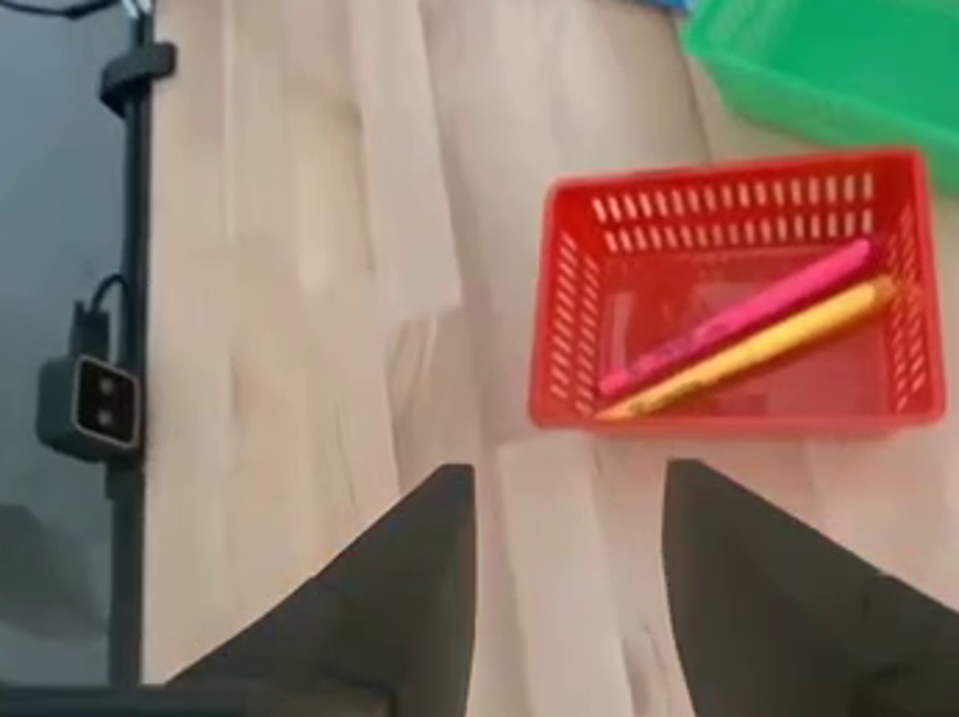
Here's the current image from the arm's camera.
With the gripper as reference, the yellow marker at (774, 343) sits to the right.
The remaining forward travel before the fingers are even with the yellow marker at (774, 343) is 26.0 centimeters.
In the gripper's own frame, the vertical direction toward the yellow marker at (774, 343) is down.
